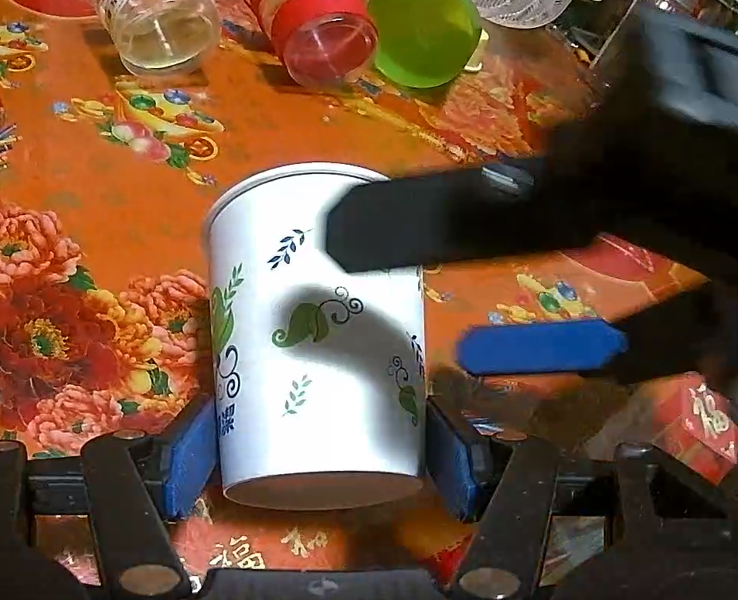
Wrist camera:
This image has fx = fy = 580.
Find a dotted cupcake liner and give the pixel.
I can't see the dotted cupcake liner here.

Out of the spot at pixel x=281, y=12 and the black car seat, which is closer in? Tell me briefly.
I'd need a view that shows the black car seat, and this one doesn't.

